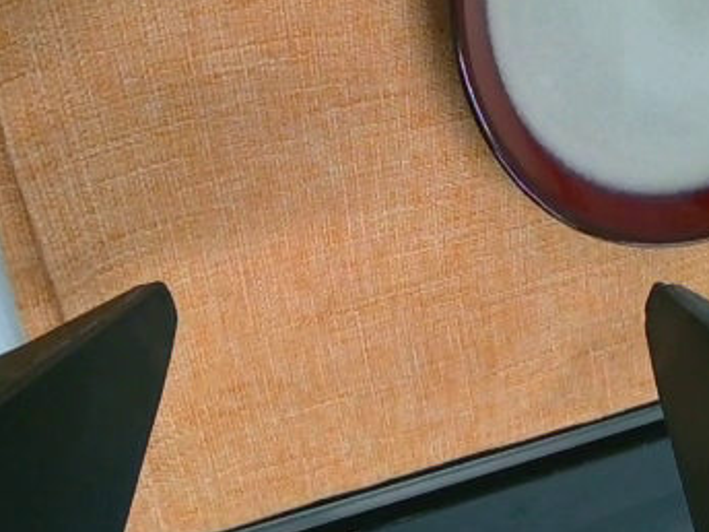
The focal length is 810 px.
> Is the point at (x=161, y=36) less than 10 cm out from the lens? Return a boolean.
False
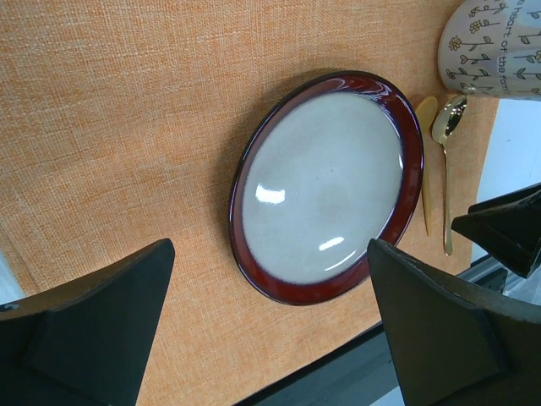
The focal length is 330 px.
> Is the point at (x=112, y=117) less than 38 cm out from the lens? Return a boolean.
True
